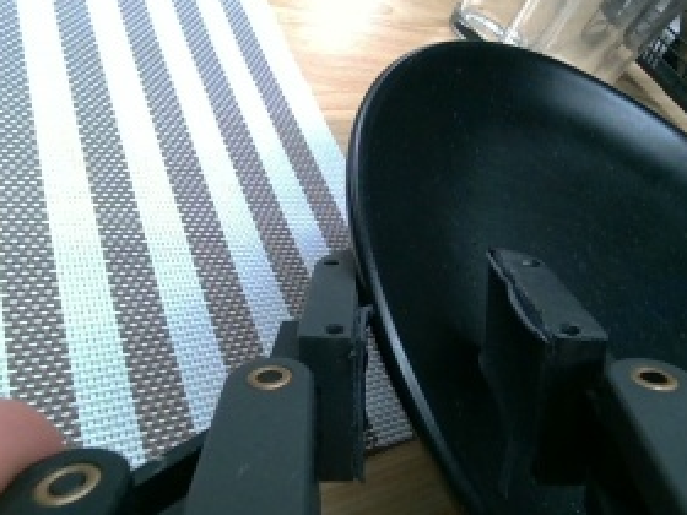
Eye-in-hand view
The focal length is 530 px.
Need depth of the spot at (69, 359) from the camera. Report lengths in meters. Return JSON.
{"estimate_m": 0.124}

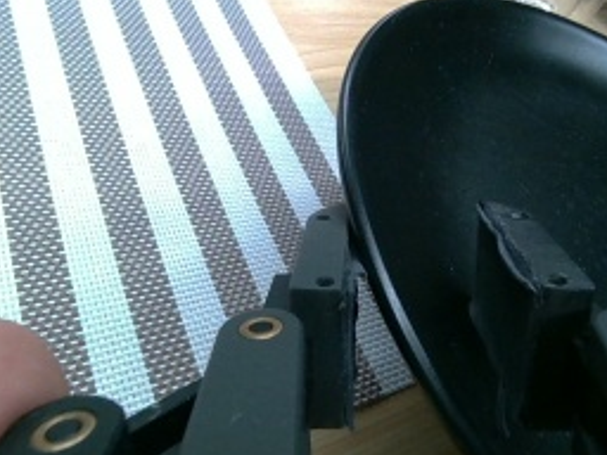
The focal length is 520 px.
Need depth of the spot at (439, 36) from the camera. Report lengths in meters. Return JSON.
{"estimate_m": 0.177}

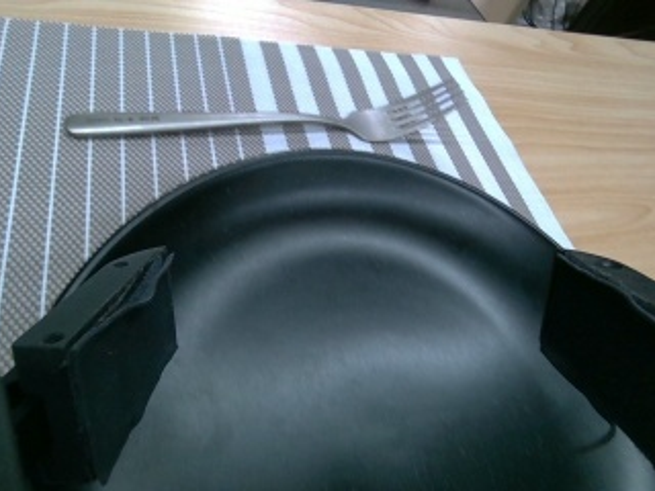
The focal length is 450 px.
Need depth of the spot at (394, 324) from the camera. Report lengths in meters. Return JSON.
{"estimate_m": 0.170}

